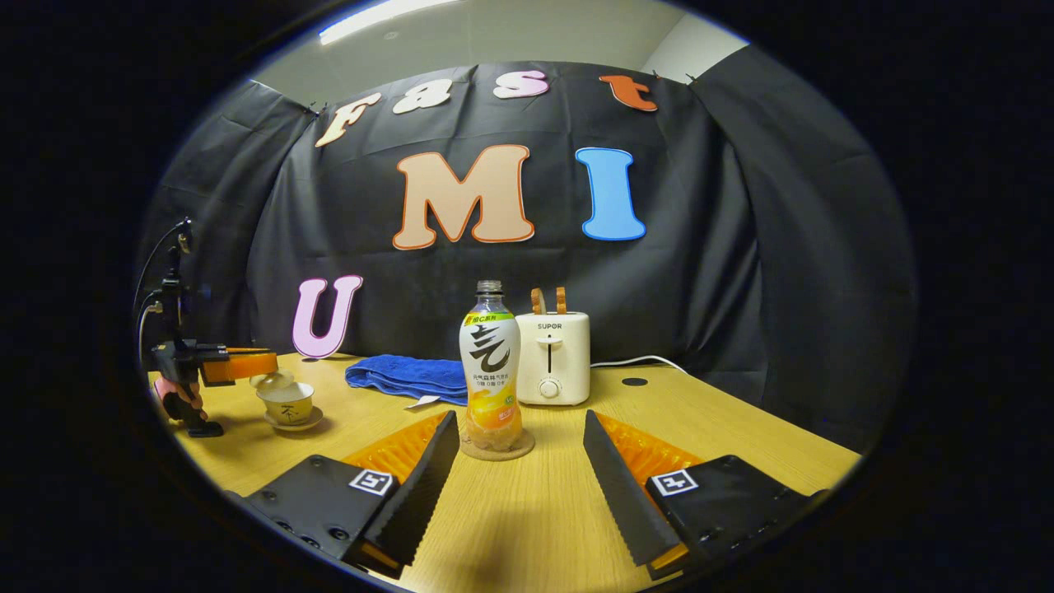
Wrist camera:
Stretching a string straight from the camera to each, which of the white toaster or the bottle seen at 488,336 needs more string?
the white toaster
Would the bottle seen at 488,336 lead if the white toaster and the bottle seen at 488,336 got reeled in toward the camera together?
yes
